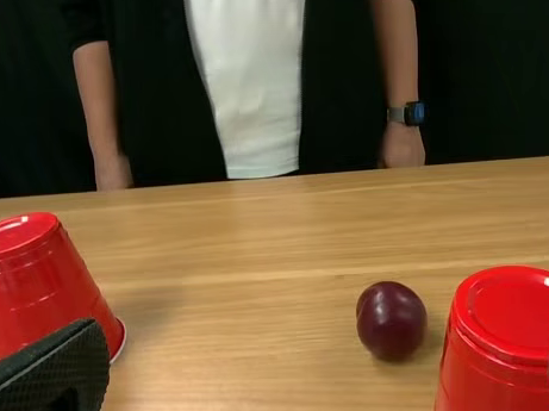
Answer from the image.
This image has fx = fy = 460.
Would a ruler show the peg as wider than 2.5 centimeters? not in frame
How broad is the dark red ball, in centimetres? 4.9 centimeters
